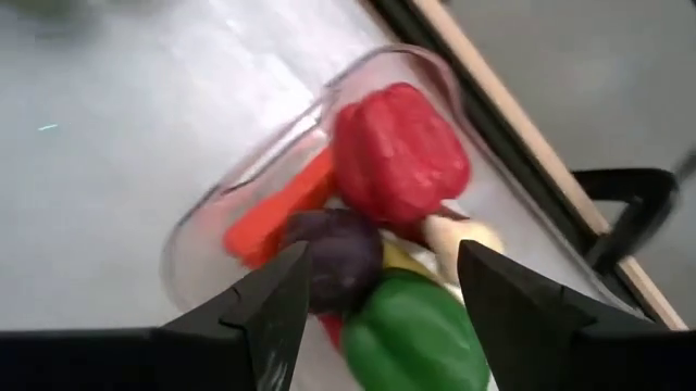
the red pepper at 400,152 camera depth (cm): 18.8
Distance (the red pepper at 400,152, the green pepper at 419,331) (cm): 9.4
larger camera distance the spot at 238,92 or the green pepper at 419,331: spot at 238,92
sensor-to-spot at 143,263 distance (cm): 26.1
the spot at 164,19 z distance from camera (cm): 26.0
